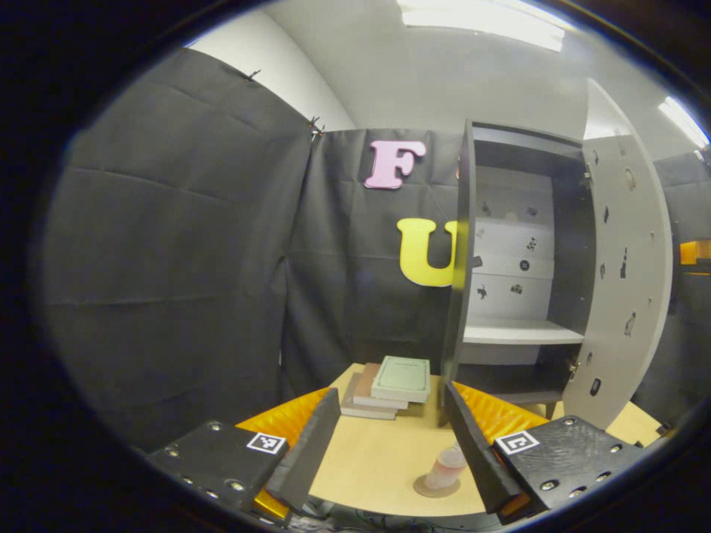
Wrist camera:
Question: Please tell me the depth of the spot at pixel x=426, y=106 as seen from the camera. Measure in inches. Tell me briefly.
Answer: About 85.3 inches from the camera.

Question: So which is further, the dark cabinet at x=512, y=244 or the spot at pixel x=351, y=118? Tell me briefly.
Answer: The spot at pixel x=351, y=118 is the farther one.

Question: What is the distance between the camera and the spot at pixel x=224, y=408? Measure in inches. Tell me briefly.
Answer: 27.9 inches or so.

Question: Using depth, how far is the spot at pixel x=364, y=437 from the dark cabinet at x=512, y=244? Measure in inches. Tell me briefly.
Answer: 35.2 inches

